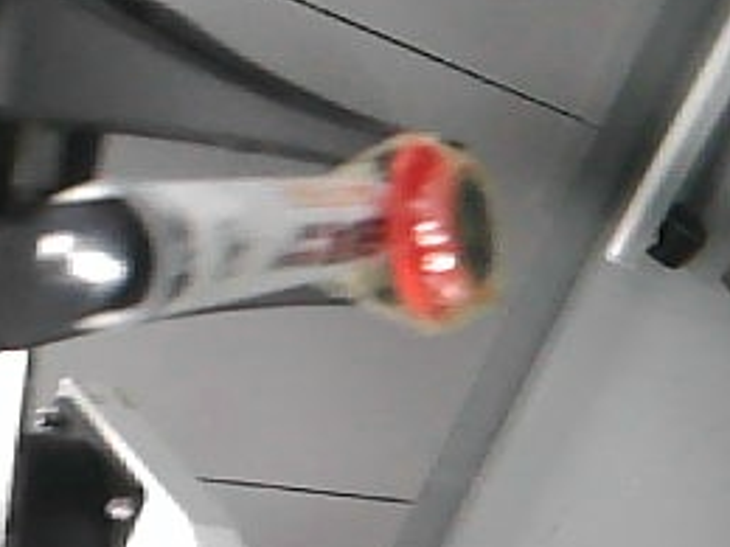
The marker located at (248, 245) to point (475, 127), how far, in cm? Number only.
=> 102.0
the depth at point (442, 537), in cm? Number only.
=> 143.0
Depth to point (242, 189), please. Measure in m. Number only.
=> 0.169
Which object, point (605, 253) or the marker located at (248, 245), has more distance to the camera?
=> point (605, 253)
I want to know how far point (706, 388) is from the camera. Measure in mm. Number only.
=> 1234
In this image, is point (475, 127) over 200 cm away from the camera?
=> no
